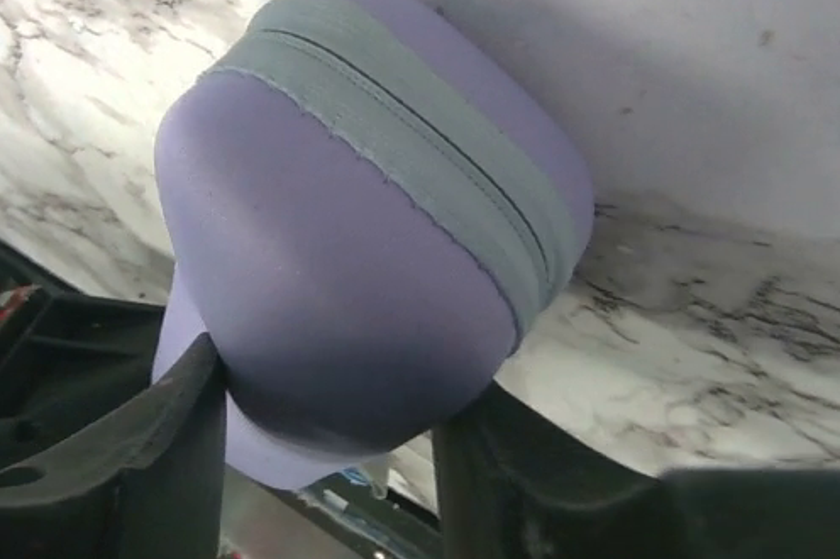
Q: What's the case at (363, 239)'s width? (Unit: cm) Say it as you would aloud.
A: Seven centimetres
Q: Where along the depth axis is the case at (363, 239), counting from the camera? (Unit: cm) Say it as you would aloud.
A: Ten centimetres
